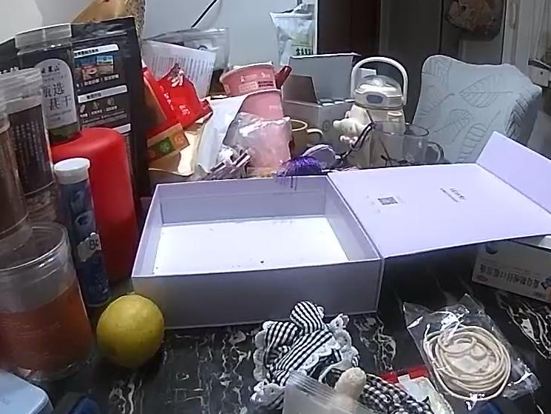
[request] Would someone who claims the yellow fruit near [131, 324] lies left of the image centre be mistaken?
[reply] no
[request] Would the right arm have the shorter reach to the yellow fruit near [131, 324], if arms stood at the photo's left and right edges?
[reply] no
